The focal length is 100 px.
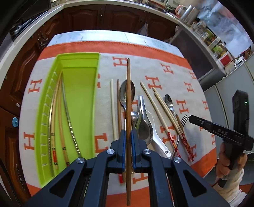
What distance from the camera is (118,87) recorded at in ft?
0.769

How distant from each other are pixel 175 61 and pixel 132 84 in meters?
0.288

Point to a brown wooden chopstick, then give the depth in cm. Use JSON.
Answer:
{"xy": [128, 95], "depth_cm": 14.8}

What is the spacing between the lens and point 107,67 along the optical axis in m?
0.250

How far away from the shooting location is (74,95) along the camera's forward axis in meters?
0.200

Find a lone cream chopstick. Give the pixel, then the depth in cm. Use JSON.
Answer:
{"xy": [113, 108], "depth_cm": 21.2}

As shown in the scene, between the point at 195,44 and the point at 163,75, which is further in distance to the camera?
the point at 195,44

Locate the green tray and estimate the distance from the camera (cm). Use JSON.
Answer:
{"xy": [82, 102], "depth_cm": 20.0}

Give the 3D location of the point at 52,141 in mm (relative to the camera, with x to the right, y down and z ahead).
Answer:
(-153, 68, 149)

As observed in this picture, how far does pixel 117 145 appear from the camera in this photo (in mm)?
87

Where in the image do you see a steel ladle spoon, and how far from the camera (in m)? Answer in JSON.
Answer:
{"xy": [143, 127], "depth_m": 0.194}

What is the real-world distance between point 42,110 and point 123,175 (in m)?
0.211

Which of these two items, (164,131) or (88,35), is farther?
(88,35)

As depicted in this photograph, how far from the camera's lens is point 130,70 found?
266 mm

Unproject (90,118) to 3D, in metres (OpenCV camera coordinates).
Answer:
(-0.075, 0.020, 0.193)

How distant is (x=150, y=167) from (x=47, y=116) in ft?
0.683

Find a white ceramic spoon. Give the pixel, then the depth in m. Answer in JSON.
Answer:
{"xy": [159, 143], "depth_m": 0.193}

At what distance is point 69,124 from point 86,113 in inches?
1.66

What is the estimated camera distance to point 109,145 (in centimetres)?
18.5

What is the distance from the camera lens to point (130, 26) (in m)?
0.663

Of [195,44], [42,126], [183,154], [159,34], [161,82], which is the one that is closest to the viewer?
[42,126]

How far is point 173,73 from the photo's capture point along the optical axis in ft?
1.051
